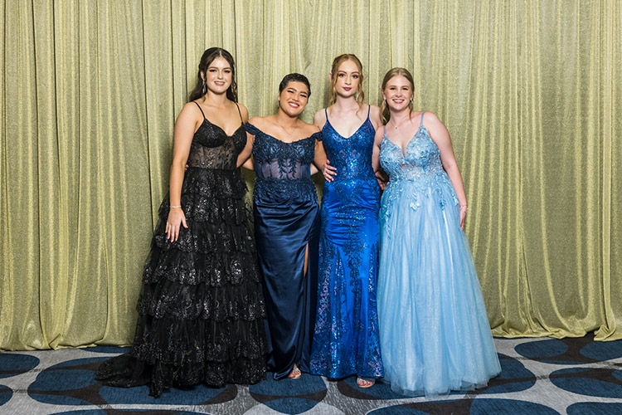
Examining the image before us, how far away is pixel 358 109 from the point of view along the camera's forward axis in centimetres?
342

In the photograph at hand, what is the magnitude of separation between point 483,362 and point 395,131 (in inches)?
54.8

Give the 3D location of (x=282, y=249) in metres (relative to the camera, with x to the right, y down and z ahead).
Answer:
(-0.17, 0.25, 3.31)

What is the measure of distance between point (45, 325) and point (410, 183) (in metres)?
2.62

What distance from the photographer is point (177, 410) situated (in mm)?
2811

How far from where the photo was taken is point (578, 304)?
4.12 m

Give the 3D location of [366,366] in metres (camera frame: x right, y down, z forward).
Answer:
(0.31, 0.89, 3.14)

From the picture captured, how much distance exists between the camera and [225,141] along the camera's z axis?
3.18m

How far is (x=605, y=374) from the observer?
326cm

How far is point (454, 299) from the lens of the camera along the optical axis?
3.12 metres

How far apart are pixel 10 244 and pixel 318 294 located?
2142 millimetres

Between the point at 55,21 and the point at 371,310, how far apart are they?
2798mm

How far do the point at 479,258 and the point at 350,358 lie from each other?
1408 mm

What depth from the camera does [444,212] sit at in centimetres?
321

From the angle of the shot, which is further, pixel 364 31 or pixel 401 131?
pixel 364 31

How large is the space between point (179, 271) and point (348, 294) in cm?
97

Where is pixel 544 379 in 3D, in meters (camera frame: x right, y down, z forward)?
(1.32, 0.98, 3.19)

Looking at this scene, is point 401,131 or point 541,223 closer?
point 401,131

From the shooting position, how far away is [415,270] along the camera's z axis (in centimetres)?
315

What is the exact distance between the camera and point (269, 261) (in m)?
3.33

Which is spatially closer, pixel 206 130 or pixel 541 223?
pixel 206 130
